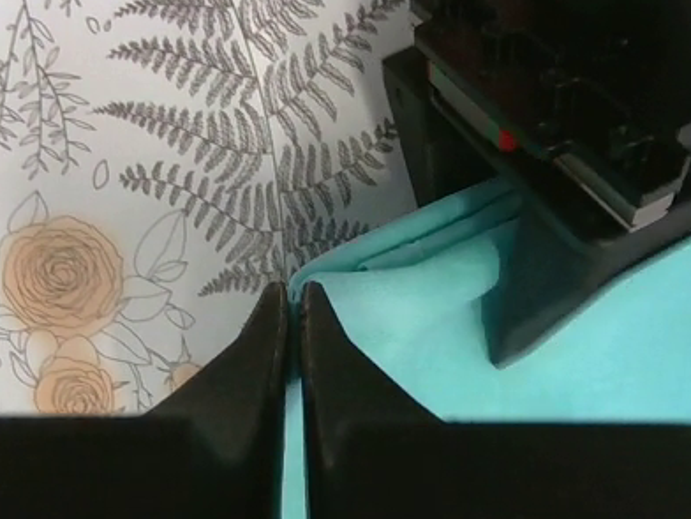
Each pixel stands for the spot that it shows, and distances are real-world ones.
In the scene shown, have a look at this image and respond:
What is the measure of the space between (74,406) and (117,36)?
122mm

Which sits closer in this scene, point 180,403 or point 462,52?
point 180,403

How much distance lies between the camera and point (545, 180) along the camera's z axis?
0.477 ft

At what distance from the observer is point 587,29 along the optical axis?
14.2 centimetres

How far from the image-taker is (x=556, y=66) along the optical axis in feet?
0.460

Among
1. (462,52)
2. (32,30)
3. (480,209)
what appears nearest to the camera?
(462,52)

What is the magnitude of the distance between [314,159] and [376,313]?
0.080m

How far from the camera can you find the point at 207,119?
215 mm

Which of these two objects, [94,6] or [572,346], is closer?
[94,6]

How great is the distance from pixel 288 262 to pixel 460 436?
0.642 ft

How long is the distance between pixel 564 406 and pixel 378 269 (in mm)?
106

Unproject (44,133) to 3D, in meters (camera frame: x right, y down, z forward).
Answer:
(-0.094, -0.039, 0.209)

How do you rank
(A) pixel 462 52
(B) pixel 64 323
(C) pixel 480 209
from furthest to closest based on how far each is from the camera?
(B) pixel 64 323, (C) pixel 480 209, (A) pixel 462 52

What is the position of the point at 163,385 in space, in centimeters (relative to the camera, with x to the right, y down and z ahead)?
(-6.1, 4.2, 23.2)

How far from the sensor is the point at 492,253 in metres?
0.171

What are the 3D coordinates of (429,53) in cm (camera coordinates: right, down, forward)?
(1.9, -4.7, 15.7)

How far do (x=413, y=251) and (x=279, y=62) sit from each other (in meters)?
0.084

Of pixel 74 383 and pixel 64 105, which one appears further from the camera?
pixel 74 383

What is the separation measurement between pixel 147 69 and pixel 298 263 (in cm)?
7.9

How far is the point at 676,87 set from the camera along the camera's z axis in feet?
0.435

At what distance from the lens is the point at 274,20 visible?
0.211 metres

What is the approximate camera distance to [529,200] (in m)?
0.148

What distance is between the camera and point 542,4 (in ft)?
0.492
